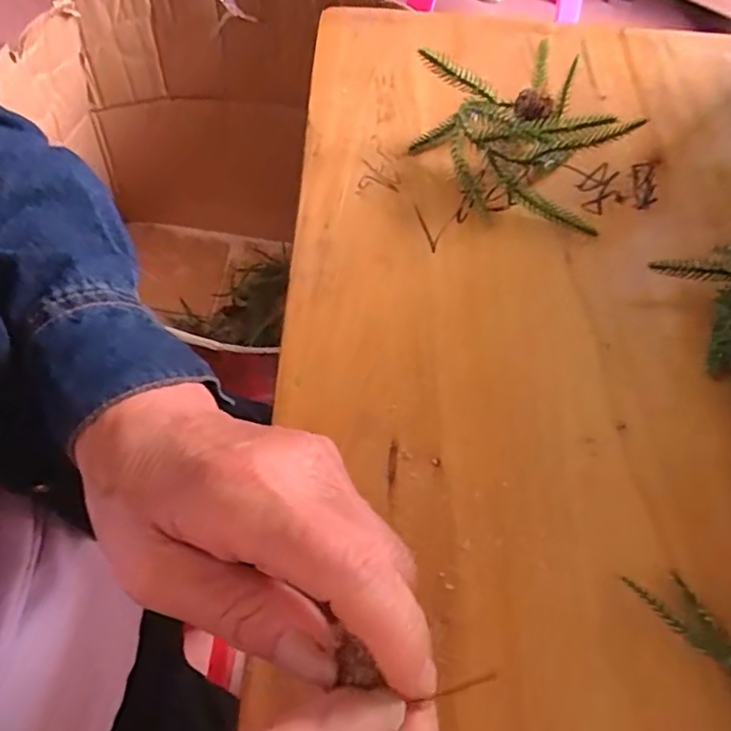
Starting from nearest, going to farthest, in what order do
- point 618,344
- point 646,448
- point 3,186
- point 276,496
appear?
point 276,496
point 3,186
point 646,448
point 618,344

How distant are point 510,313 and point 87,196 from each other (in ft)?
0.727

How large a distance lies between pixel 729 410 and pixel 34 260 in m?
0.335

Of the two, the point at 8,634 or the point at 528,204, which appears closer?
the point at 8,634

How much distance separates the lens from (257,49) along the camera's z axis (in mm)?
1000

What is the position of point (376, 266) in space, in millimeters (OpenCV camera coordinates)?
(6, -56, 334)

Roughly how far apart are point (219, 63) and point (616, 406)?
99.5 centimetres

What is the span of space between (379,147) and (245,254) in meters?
0.886

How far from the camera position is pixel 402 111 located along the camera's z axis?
399 millimetres

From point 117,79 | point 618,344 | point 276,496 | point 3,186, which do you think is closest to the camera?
point 276,496

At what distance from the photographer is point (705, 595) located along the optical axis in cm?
25.1

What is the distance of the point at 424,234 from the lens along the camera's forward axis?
0.348m

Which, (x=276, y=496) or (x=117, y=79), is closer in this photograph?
(x=276, y=496)

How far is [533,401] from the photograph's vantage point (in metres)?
0.296

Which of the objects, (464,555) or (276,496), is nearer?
(276,496)

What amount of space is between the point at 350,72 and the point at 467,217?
0.491 feet

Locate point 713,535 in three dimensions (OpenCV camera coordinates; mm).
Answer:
(161, 79, 269)

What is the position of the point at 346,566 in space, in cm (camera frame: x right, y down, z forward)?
(-0.5, 5.1, 14.7)

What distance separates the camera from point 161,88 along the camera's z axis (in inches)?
41.36

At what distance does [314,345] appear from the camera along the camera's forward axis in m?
0.305

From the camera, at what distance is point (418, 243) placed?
1.129 feet

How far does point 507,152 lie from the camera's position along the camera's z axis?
350 mm

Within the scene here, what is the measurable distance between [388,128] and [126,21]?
2.552 feet
